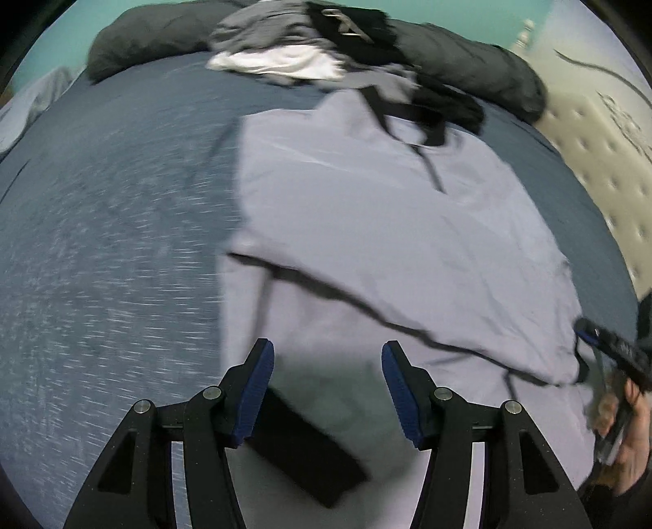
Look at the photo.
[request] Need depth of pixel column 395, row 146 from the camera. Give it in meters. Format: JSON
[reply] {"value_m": 0.276}
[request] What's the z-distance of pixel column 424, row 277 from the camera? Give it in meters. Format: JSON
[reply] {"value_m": 0.188}
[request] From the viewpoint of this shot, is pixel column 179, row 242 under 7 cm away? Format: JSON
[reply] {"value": false}
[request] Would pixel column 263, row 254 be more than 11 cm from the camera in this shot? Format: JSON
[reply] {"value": true}
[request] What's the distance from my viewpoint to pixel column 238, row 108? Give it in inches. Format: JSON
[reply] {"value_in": 10.8}
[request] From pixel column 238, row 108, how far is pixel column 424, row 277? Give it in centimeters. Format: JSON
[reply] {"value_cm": 32.5}
